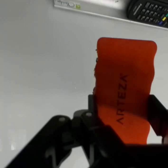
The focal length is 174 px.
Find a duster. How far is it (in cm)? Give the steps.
Location: (125, 59)
Opposite edges: (95, 88), (149, 93)
Apparent size = √((149 - 95)² + (93 - 88)²) = 54 px
Physical size ≈ 4.7 cm
Depth = focal length × physical size / apparent size = 174 × 4.7 / 54 = 15.1 cm
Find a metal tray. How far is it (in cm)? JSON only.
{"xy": [97, 9], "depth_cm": 34.4}
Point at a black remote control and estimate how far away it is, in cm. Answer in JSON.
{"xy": [160, 14], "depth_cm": 37.5}
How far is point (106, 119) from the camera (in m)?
0.16
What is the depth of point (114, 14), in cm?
36.2
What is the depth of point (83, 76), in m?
0.35
